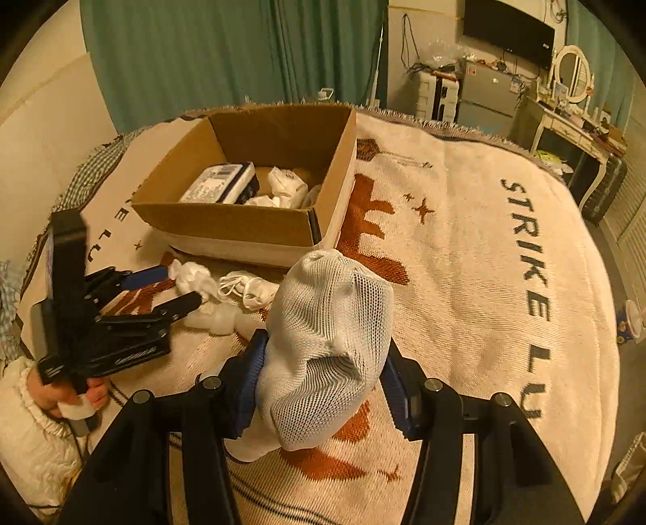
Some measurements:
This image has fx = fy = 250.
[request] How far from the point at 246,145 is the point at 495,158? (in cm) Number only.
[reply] 41.1
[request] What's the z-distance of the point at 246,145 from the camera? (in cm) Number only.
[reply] 32.2
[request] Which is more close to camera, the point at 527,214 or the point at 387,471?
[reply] point at 387,471
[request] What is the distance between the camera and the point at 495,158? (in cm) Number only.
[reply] 32.0
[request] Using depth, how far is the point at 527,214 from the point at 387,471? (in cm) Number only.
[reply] 33.6
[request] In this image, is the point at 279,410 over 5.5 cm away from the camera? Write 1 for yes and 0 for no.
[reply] 1
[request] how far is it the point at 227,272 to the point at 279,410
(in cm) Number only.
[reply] 21.3
